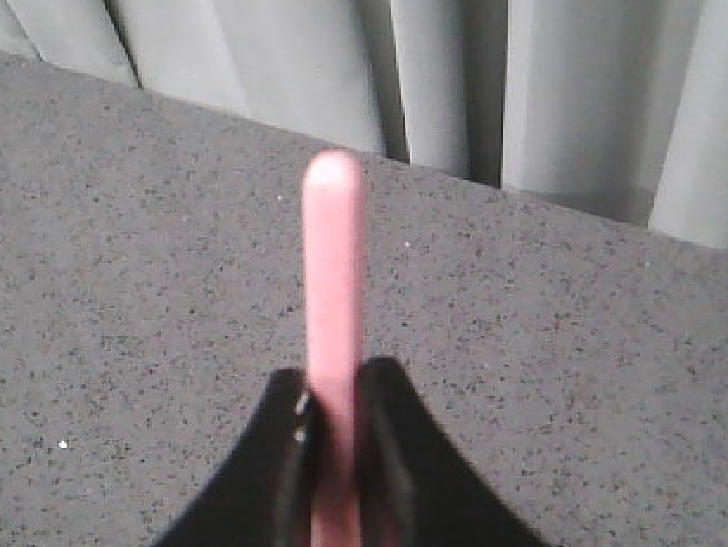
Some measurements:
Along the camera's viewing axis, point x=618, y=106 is 46.4 centimeters out.
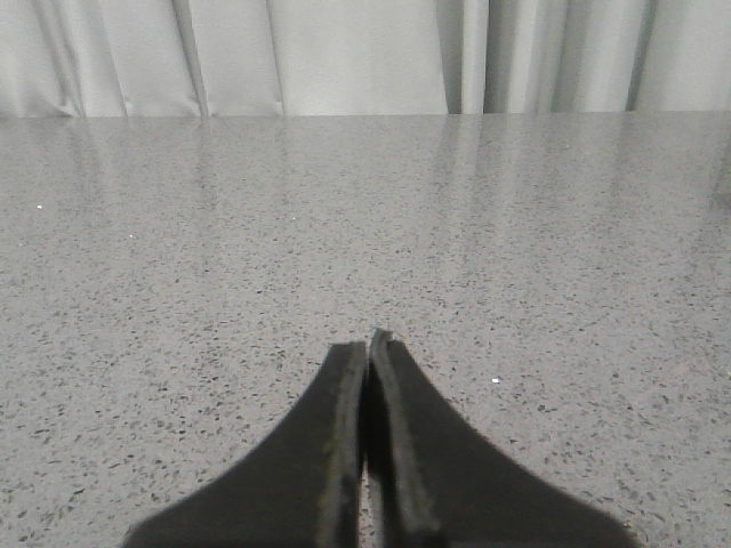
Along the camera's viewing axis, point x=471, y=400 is 22.1 centimeters out.
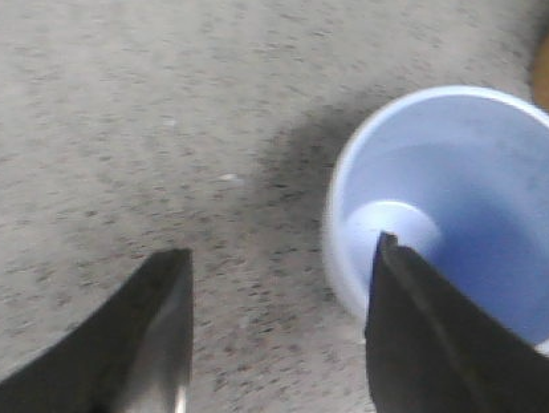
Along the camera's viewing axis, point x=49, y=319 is 27.3 centimeters out.
